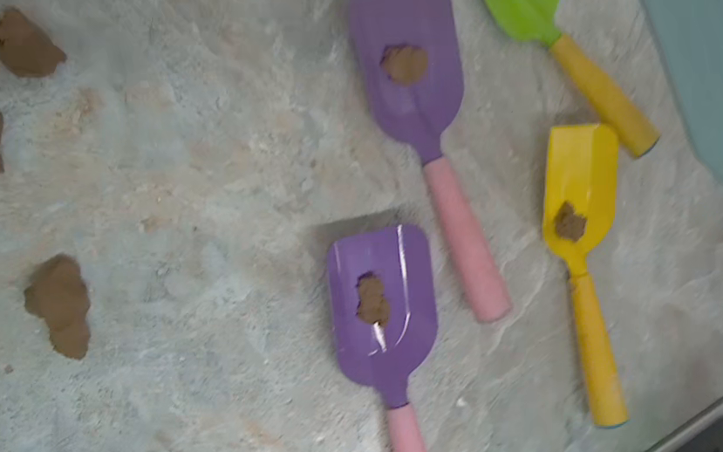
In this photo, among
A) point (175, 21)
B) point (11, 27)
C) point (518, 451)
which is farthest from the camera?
point (518, 451)

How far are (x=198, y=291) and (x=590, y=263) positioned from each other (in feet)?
0.91

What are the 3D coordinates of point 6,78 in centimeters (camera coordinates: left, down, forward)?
(16.1, -6.4, 30.0)

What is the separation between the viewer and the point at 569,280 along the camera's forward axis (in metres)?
0.41

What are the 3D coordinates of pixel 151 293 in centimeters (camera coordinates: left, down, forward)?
(10.4, 3.3, 31.7)

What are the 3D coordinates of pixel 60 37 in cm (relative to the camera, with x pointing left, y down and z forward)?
(14.2, -8.4, 30.8)

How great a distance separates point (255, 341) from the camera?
0.33 meters

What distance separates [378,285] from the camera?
34.5 cm

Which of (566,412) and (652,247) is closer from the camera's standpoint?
(566,412)

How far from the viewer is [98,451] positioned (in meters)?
0.31

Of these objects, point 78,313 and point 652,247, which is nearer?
point 78,313

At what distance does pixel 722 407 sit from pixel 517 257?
0.25 m

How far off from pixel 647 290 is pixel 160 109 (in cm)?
36.8

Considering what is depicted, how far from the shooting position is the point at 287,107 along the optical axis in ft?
1.14

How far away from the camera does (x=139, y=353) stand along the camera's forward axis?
12.37 inches

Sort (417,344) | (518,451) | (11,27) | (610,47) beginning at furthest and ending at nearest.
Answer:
1. (610,47)
2. (518,451)
3. (417,344)
4. (11,27)

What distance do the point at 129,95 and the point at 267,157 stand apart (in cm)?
7.3

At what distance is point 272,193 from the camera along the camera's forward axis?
0.34m

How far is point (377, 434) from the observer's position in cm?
35.7

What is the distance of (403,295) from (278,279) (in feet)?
0.24

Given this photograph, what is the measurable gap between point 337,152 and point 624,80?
9.85 inches

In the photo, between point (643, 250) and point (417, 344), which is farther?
point (643, 250)

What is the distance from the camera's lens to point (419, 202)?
375 mm
